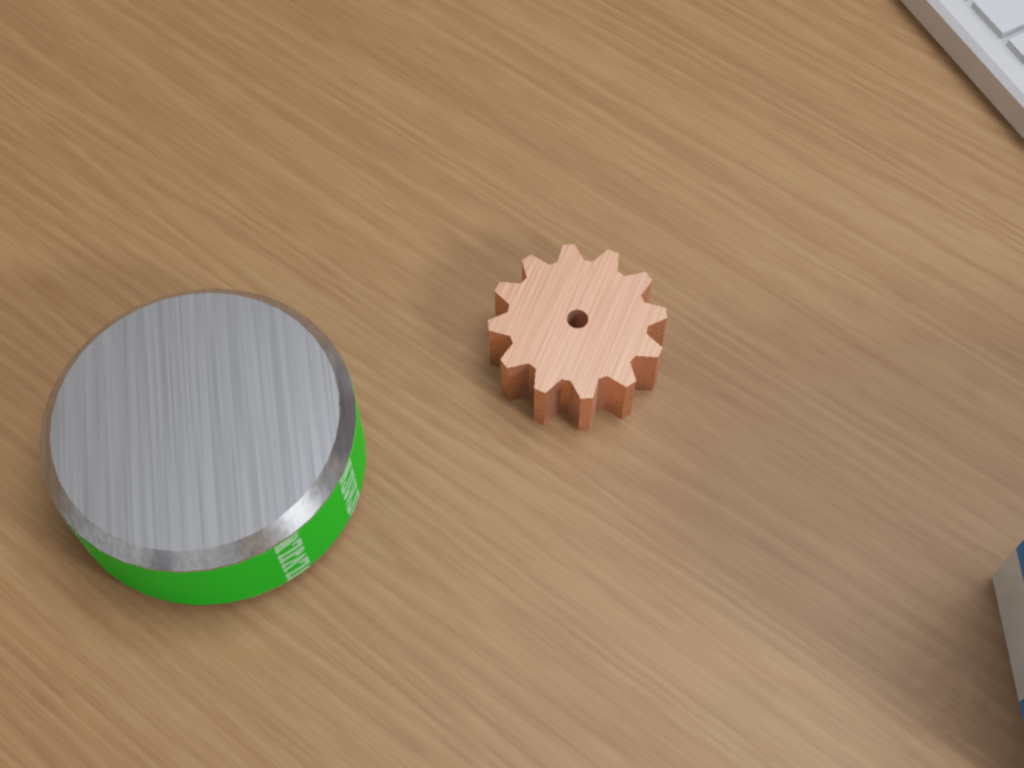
**Question:** Measure the straight-line distance from the can at x=205, y=446 to point x=1003, y=47.
**Answer:** As the crow flies, the can at x=205, y=446 to point x=1003, y=47 is 11.4 inches.

**Question:** Is the can at x=205, y=446 farther from the camera than point x=1003, y=47? Yes or no?
**Answer:** No.

**Question:** How much is the distance from the gear at x=576, y=337 to point x=144, y=455?
**Answer:** Measured in 3D, the distance from the gear at x=576, y=337 to point x=144, y=455 is 4.9 inches.

